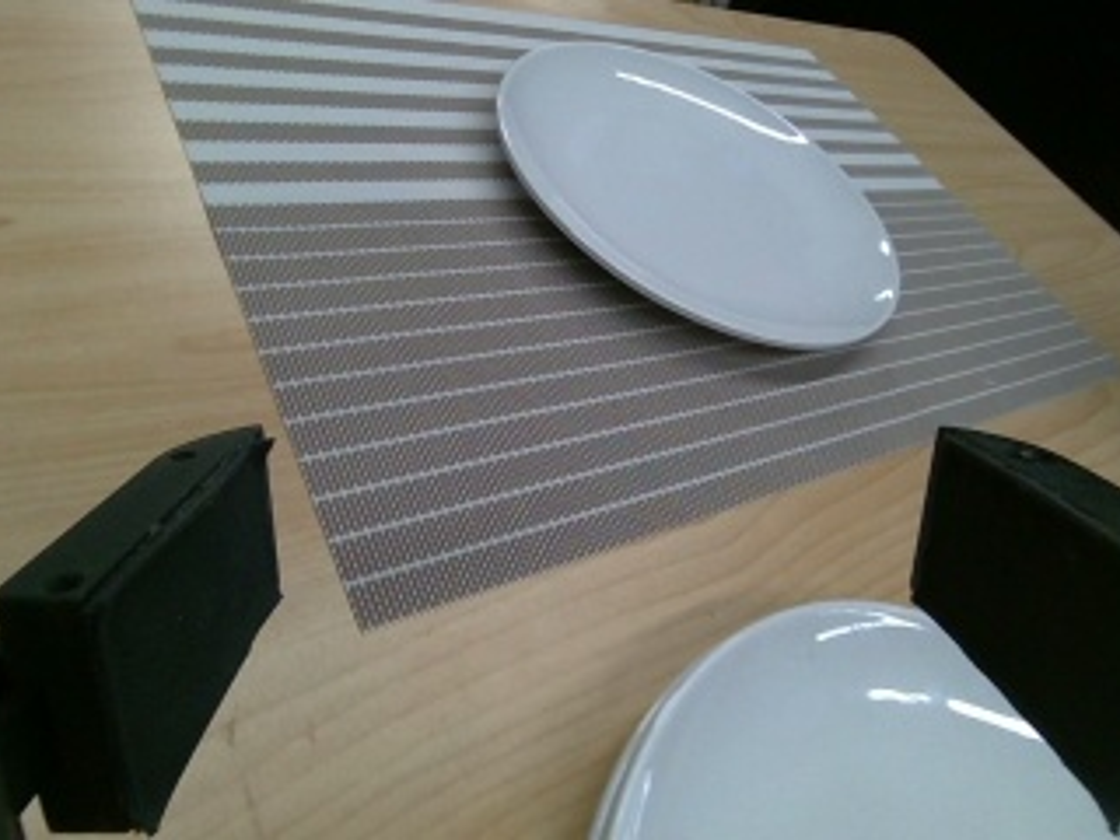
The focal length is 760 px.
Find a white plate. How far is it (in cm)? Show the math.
Pixel: (684, 183)
Edges: (509, 70), (884, 320)
Span in pixels = √((884 − 509)² + (320 − 70)²) = 451 px
Physical span ≈ 19.6 cm
Distance from the camera = focal length × physical span / span in pixels = 760 × 19.6 / 451 = 33.0 cm
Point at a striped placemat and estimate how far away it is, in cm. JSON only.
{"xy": [526, 421], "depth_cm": 24.4}
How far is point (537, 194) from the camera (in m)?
0.29
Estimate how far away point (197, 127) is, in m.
0.27
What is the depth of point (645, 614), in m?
0.22
